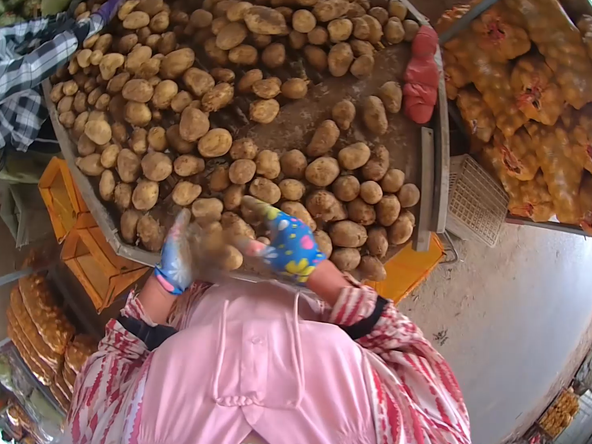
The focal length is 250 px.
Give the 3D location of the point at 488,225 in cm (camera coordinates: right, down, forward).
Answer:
(119.1, 3.0, 119.2)

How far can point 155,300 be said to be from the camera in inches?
13.37

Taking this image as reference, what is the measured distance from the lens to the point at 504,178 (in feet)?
3.880

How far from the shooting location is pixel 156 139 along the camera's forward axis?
442 mm

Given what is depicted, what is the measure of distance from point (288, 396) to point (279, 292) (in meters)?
0.209

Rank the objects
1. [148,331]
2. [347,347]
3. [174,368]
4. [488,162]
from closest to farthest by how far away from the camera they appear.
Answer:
[174,368], [347,347], [148,331], [488,162]

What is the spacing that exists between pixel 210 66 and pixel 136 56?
0.601 feet

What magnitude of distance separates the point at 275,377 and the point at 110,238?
47.9cm

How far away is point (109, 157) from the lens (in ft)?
1.373

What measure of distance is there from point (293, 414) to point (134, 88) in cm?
59.2

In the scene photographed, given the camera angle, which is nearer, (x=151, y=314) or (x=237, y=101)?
(x=151, y=314)

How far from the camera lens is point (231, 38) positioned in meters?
0.399

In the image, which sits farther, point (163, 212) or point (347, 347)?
point (163, 212)

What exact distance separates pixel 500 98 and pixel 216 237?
4.747ft

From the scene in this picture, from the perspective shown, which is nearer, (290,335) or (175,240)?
(290,335)

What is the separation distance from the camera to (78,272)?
2.322 ft

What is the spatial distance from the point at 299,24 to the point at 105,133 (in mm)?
483

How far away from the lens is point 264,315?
0.335 meters

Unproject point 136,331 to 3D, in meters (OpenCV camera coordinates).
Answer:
(-0.245, 0.173, 0.299)

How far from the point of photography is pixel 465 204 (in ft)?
3.689

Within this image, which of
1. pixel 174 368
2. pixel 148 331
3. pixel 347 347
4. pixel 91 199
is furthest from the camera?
pixel 91 199

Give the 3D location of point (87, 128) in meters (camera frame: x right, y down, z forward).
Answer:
(-0.465, -0.207, 0.378)

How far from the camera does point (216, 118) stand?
1.614 feet
